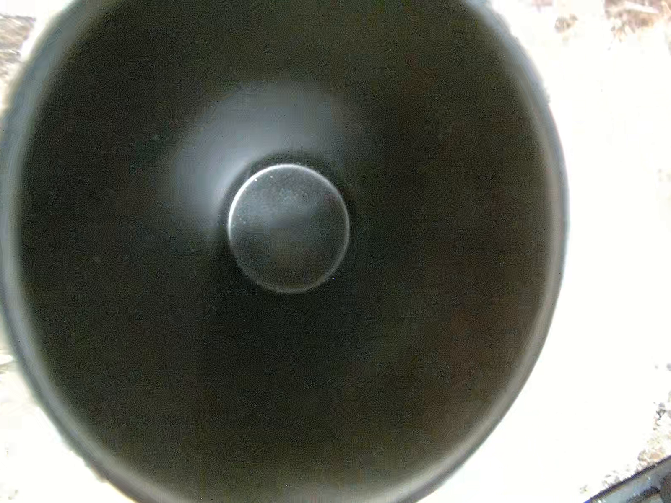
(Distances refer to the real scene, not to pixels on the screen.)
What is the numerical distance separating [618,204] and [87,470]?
44.3cm

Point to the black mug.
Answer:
[289,226]

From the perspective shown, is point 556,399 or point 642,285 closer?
point 556,399

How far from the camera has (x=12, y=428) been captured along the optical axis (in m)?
0.153

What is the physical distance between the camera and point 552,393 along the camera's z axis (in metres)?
0.239

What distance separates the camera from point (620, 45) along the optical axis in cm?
27.8

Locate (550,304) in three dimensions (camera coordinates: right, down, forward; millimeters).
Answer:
(39, 9, 55)

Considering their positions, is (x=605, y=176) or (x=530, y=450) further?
(x=605, y=176)

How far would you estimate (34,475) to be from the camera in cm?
15.5

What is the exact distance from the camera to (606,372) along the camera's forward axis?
0.828 feet

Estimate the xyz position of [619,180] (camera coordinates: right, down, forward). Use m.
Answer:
(0.247, -0.059, 0.269)

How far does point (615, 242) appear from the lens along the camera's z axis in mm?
263

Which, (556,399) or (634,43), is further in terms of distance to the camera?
(634,43)

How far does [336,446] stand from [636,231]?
338 mm

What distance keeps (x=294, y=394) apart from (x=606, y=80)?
36.6 cm

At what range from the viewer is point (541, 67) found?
0.843 feet

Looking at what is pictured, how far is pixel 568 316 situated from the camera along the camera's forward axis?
0.246m

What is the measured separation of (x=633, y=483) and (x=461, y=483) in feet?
0.517
